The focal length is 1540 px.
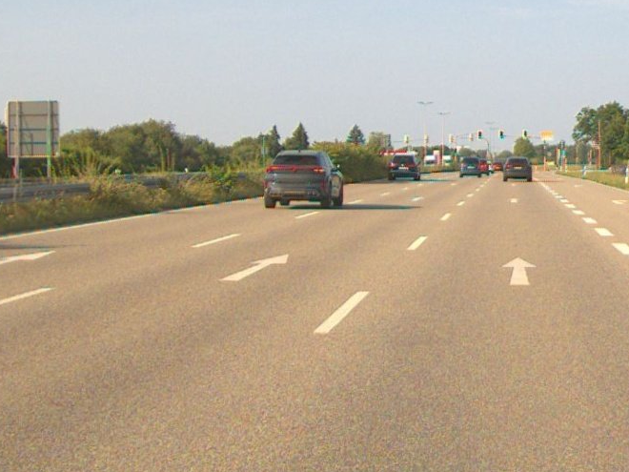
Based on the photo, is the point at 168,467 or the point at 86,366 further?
the point at 86,366

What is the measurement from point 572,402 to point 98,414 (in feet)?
9.39

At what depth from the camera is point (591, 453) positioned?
7.94m

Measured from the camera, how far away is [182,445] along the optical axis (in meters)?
8.32

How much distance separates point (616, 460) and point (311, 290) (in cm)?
993

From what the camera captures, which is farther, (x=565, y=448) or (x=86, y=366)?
(x=86, y=366)

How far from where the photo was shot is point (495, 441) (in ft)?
27.4

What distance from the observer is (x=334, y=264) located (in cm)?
2160

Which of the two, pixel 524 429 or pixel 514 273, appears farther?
pixel 514 273

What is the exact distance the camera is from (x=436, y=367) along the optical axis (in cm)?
1134

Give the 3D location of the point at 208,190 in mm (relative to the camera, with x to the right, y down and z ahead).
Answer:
(-3079, -1304, 46523)

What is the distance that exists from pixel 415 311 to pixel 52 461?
7.55 metres

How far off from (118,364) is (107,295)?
5.73 metres

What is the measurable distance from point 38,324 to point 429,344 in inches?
146

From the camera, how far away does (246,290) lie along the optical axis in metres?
17.6

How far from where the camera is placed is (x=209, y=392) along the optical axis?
33.5 ft

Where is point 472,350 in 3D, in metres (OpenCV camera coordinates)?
(1.23, 0.86, 12.01)

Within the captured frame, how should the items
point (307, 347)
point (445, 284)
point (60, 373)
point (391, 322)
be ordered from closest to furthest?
point (60, 373) < point (307, 347) < point (391, 322) < point (445, 284)

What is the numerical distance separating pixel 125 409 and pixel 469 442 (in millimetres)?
2306

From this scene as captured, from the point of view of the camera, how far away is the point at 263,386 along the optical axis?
10.4 metres

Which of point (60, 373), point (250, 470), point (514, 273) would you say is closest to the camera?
point (250, 470)

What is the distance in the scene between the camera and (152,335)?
13.3 m

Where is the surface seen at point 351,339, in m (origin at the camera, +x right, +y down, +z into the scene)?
(0.31, 0.82, 12.93)
